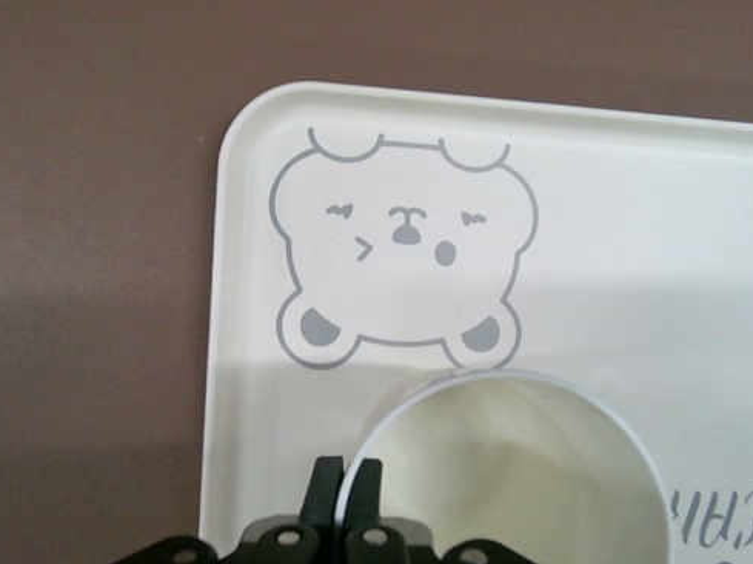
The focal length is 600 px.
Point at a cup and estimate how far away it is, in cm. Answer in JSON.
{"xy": [504, 455], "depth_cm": 20.9}
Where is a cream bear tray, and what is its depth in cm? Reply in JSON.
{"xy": [672, 265], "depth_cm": 24.2}
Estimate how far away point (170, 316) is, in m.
0.220
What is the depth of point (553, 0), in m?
0.240
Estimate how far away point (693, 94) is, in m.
0.247
